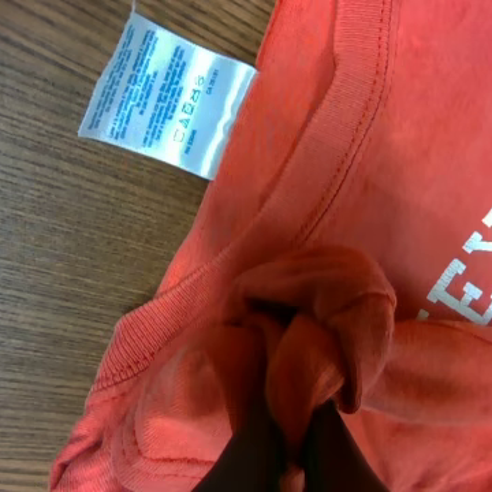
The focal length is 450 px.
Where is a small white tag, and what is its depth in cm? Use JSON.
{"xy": [170, 89], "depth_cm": 12.3}
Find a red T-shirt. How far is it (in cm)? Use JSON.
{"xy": [485, 141], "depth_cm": 16.7}
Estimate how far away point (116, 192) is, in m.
0.127
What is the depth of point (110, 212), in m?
0.128
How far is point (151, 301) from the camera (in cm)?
13.9
